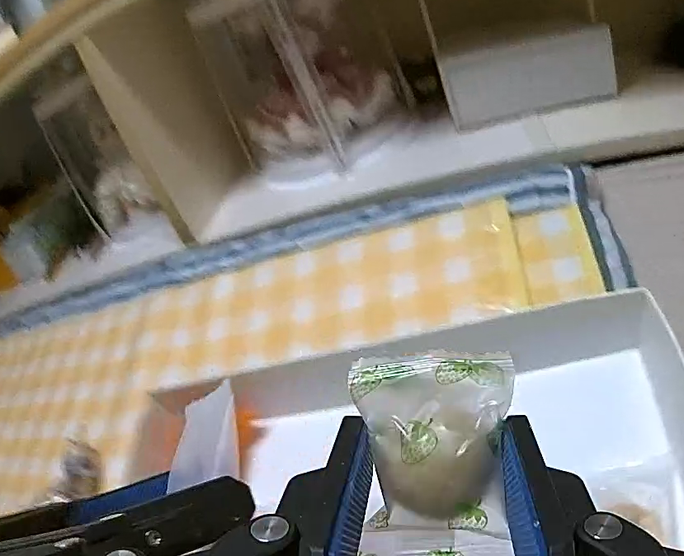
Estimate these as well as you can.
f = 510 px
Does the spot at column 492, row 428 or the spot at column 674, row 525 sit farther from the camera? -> spot at column 674, row 525
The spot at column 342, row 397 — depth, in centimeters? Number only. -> 29.8
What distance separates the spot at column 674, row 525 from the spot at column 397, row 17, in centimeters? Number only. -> 52.2
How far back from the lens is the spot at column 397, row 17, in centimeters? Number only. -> 50.2
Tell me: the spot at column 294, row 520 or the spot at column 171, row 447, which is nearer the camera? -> spot at column 294, row 520
